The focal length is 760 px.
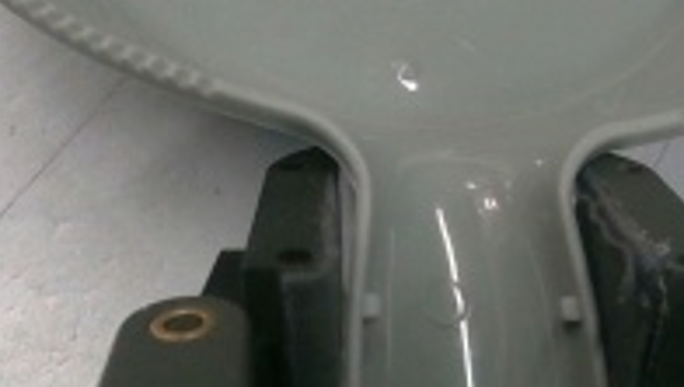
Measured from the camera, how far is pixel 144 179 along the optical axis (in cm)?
13.9

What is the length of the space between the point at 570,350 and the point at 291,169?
45 mm

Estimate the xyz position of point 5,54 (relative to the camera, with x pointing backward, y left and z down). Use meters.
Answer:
(-0.145, 0.060, -0.024)

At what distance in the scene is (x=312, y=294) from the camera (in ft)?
0.266

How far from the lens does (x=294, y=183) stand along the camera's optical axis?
0.335 ft

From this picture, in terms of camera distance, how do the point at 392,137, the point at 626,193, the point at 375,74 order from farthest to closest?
the point at 375,74
the point at 392,137
the point at 626,193

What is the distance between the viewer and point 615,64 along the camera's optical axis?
142 mm

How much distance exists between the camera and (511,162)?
0.356ft

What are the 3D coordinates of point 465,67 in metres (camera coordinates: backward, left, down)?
(-0.140, -0.023, -0.023)

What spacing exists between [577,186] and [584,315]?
19 millimetres

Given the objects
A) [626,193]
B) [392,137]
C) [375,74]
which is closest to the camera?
[626,193]

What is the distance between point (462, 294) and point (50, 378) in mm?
71

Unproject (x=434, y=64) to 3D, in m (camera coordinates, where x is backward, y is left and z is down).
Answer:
(-0.140, -0.017, -0.023)

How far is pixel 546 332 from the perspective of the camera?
93 mm

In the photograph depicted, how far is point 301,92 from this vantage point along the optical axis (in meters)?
0.134

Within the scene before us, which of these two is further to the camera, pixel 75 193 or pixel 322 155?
pixel 75 193

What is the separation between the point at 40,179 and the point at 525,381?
0.300ft

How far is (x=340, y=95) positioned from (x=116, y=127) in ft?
0.134

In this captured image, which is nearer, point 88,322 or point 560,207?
point 560,207

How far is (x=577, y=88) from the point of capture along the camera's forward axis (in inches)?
5.43

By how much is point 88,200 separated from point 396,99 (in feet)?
0.184

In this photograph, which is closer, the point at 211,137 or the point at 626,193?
the point at 626,193

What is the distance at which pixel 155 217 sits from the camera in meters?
0.136
